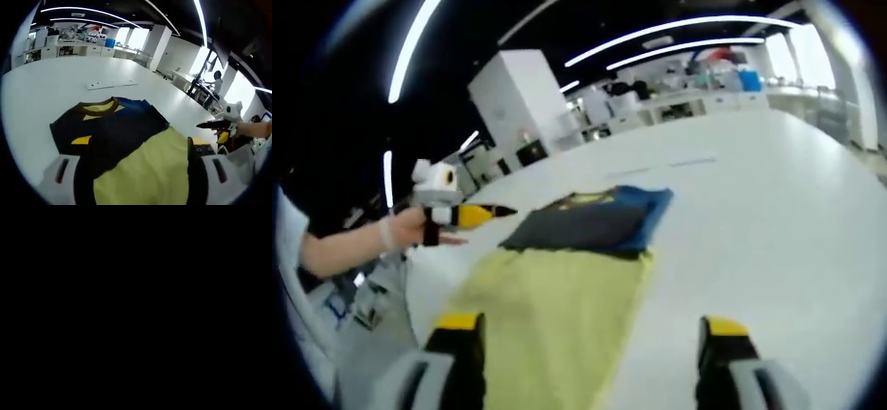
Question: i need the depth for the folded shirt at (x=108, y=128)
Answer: 20.4 centimeters

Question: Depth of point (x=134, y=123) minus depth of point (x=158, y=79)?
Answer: -53.0 centimeters

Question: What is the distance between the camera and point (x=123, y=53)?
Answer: 267.6 centimeters

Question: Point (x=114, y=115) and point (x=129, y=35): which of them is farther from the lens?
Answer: point (x=129, y=35)

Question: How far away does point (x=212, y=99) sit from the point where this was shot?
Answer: 172.3 centimeters

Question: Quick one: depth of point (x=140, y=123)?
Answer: 26.0 centimeters

